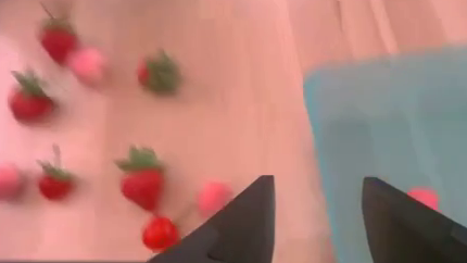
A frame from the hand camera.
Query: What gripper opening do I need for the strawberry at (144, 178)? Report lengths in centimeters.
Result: 3.1 centimeters
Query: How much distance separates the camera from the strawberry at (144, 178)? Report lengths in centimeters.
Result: 27.0 centimeters
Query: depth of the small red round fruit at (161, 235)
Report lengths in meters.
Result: 0.257 meters
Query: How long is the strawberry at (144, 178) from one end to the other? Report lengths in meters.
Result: 0.046 meters
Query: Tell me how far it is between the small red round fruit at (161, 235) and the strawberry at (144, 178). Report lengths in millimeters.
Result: 45 millimeters
